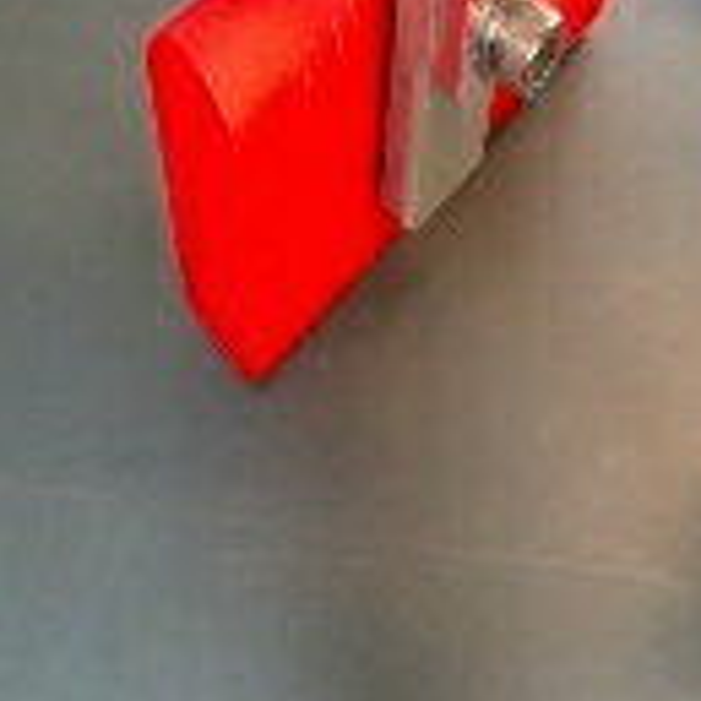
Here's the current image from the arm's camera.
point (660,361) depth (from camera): 15.0 cm
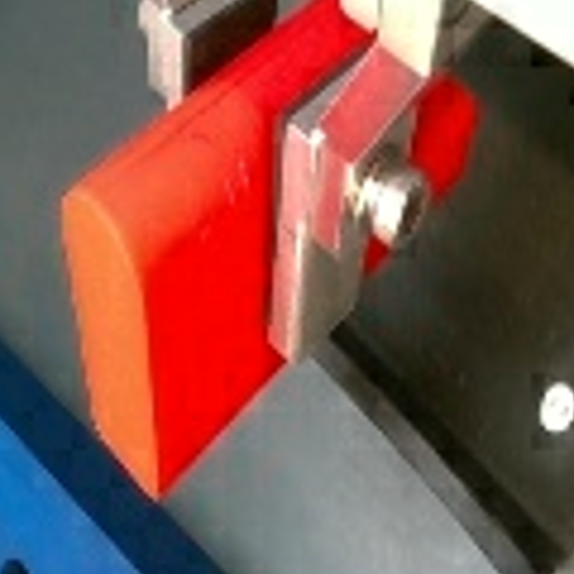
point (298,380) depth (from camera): 28.1 cm
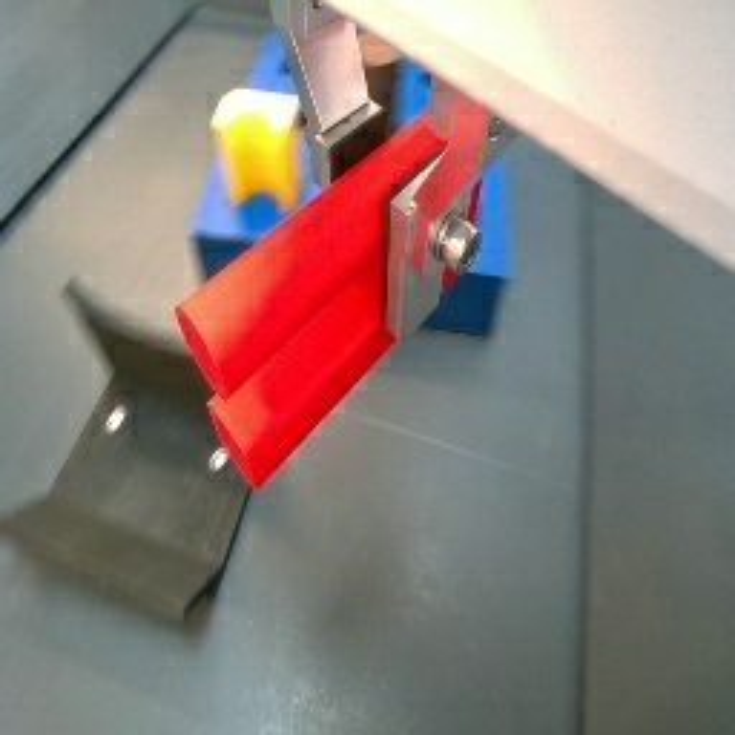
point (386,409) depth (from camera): 31.6 cm
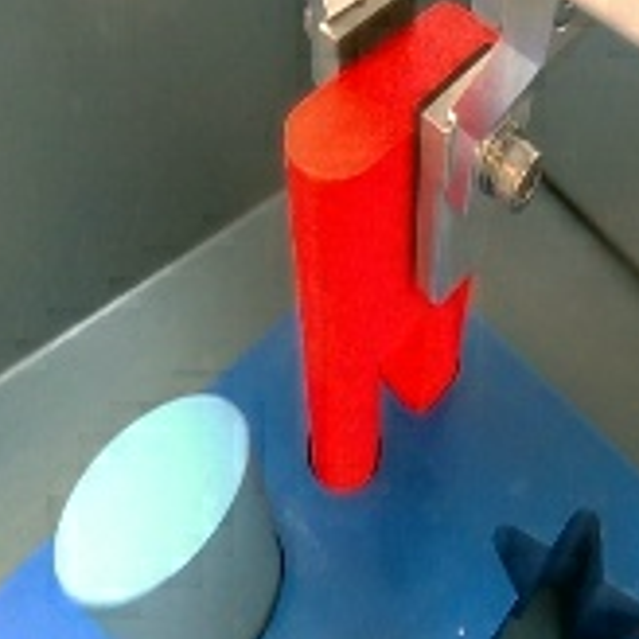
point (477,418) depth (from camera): 18.8 cm
